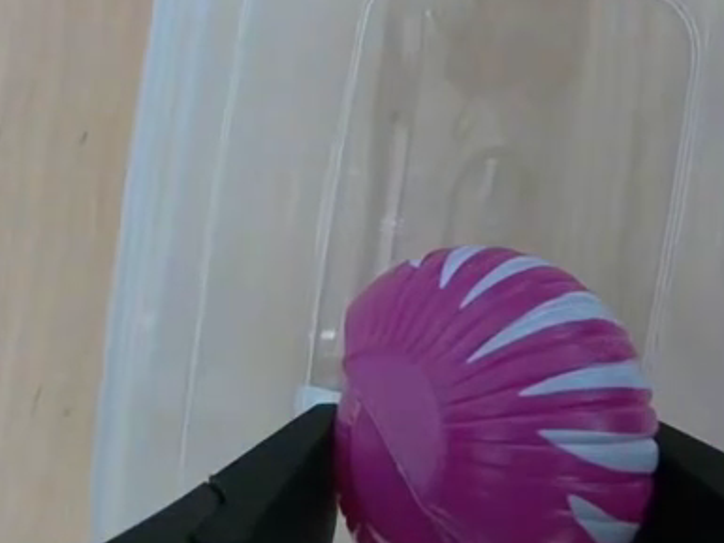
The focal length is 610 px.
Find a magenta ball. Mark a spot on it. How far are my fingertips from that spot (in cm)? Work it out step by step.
Where the fingertips would meet: at (482, 438), depth ≈ 11.0 cm
Magenta ball: at (499, 455), depth ≈ 7.6 cm
Ahead = object depth − fingertip depth = 7.6 − 11.0 = -3.4 cm
Right of the fingertips ≈ -0.1 cm
Down from the fingertips ≈ -0.4 cm
Total distance = √(ahead² + right² + down²) = √((-3.4)² + (-0.1)² + (-0.4)²) = 3.4 cm
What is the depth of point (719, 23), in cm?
14.3
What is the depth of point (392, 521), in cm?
8.2
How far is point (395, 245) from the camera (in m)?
0.15
